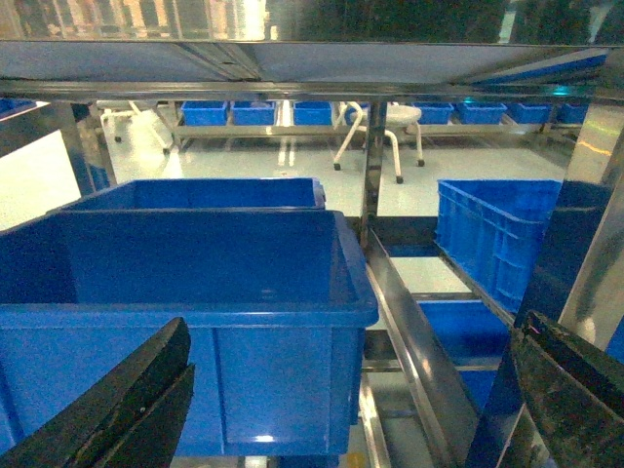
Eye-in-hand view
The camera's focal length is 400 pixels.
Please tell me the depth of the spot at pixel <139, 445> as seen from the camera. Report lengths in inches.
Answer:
3.0 inches
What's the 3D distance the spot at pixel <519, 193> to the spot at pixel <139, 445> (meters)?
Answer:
1.119 meters
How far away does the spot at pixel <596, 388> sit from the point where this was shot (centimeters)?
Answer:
7.5 centimeters
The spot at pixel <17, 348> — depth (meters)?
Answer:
0.330 meters
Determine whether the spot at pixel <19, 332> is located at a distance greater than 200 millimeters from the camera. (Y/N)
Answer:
Y
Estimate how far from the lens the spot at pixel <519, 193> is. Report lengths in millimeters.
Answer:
1033 millimeters
